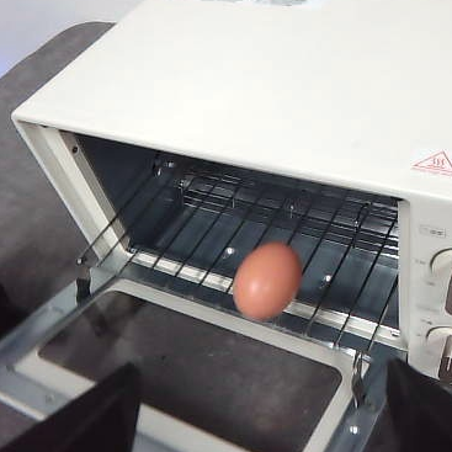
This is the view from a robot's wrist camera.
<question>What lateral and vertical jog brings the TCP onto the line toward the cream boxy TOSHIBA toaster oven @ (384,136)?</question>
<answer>68mm to the right; 17mm up</answer>
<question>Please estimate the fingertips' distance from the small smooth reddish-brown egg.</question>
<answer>Around 255mm</answer>
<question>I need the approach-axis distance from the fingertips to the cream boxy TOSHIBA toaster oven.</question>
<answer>Around 207mm</answer>
